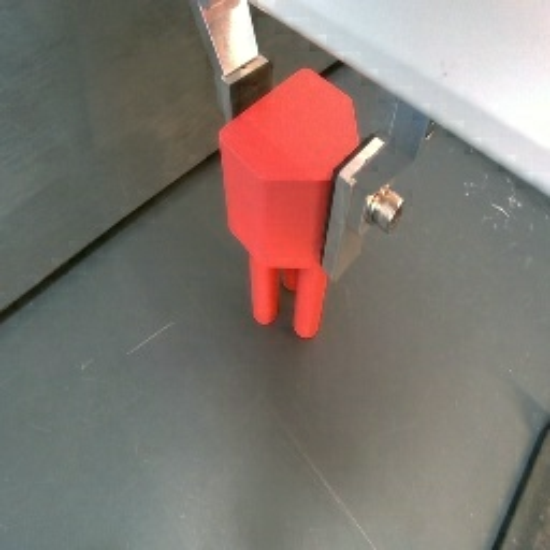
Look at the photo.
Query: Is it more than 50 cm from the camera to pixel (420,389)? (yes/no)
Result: No.
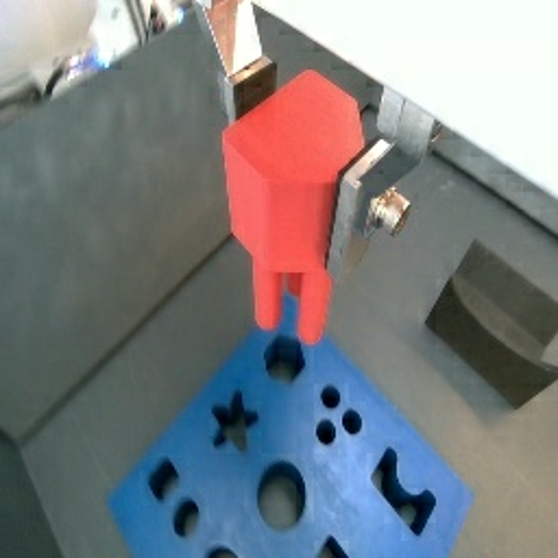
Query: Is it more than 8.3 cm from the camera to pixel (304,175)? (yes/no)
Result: Yes.
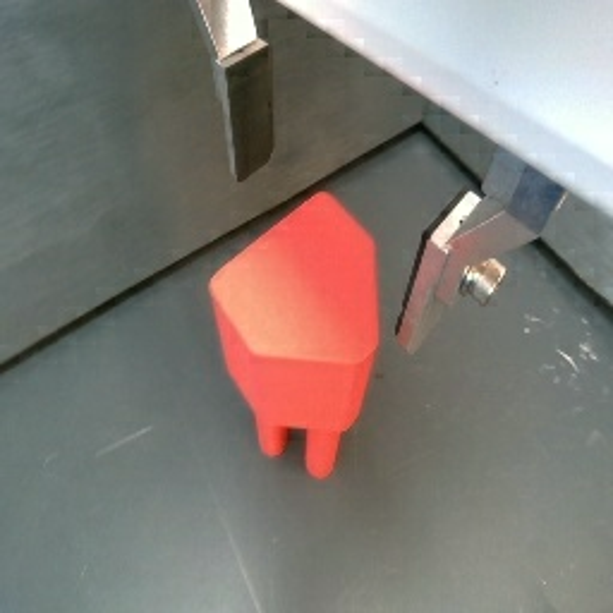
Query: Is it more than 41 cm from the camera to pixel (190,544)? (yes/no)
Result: No.
